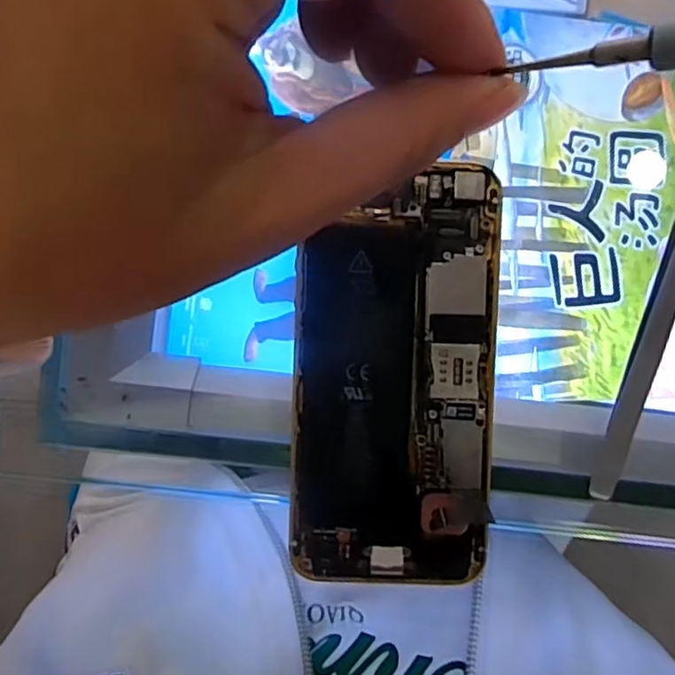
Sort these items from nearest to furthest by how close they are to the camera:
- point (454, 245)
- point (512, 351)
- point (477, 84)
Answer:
point (477, 84)
point (454, 245)
point (512, 351)

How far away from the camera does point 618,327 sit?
12.12 inches

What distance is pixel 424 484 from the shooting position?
18.2cm

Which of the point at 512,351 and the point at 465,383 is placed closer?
the point at 465,383

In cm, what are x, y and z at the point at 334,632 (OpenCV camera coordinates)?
(-0.1, 11.8, 24.6)

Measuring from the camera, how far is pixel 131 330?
0.647 ft

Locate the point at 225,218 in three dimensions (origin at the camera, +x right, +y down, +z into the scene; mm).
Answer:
(-18, -20, 101)

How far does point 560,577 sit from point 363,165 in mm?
237

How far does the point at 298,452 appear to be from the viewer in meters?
0.182

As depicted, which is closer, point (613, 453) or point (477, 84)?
point (477, 84)

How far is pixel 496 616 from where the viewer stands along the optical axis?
25.4cm

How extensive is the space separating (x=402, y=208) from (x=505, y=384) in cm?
14.3

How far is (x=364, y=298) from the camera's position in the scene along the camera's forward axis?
0.596 ft

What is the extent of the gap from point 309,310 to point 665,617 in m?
1.236

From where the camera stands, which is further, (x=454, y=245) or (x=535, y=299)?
(x=535, y=299)

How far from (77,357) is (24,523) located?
0.778 ft

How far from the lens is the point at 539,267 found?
0.990ft

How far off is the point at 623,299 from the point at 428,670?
0.196 meters

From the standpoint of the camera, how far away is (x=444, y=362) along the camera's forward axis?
18.1cm

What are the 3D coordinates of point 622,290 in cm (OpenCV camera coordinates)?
(14.3, -2.3, 30.9)

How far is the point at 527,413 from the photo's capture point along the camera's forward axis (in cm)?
29.4

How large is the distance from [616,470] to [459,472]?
47mm

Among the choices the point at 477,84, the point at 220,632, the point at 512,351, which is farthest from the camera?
the point at 512,351
